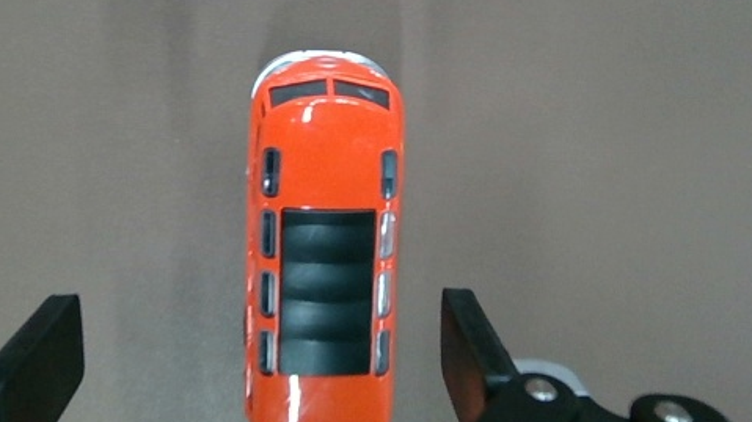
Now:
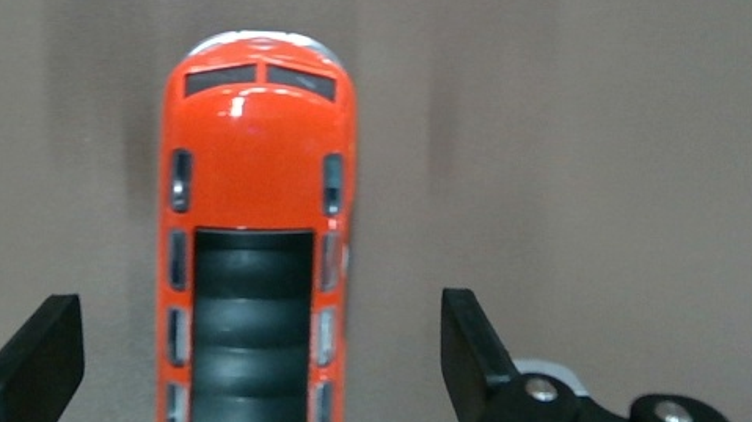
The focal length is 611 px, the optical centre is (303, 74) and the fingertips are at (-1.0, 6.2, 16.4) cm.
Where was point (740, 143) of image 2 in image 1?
[724, 142]
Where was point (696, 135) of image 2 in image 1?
[684, 134]
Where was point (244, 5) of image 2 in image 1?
[305, 25]
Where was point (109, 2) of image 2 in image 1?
[194, 26]
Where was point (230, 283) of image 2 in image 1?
[309, 251]
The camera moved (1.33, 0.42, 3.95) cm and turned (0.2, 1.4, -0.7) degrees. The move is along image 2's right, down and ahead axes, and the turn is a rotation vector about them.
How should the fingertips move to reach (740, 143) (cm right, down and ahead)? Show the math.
Same point in image 1: (724, 142)
Lens distortion: small
Corrected for the turn = (724, 142) rotated by (-0.2, -1.4, 0.7) degrees = (702, 148)
Disparity in x = 702 - 740 = -38 px
Pixels from centre = 702 - 303 = 399 px
Depth = (focal length * move right - pixels from centre * move ahead) / disparity = (611 * 1.33 - 399 * 3.95) / (-38) = (812.63 - 1576.05) / (-38) = -763.42 / (-38) = 20.1 cm
Right of the camera ~ 14.5 cm
Down from the camera ~ 2.3 cm
From the fingertips = (right, down, depth) - fingertips = (14.5, 2.3, 20.1) - (-1.0, 6.2, 16.4) = (15.5, -3.9, 3.7) cm
If I closed now, would that point be between the fingertips? no
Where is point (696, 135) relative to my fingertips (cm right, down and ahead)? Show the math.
Same point in image 1: (684, 134)
Lens distortion: small
Corrected for the turn = (684, 134) rotated by (-0.2, -1.4, 0.7) degrees = (663, 140)
Disparity in x = 663 - 696 = -33 px
Pixels from centre = 663 - 303 = 360 px
Depth = (focal length * move right - pixels from centre * move ahead) / disparity = (611 * 1.33 - 360 * 3.95) / (-33) = (812.63 - 1422) / (-33) = -609.37 / (-33) = 18.5 cm
Right of the camera ~ 12.1 cm
Down from the camera ~ 1.9 cm
From the fingertips = (right, down, depth) - fingertips = (12.1, 1.9, 18.5) - (-1.0, 6.2, 16.4) = (13.1, -4.3, 2.1) cm
If I closed now, would that point be between the fingertips? no
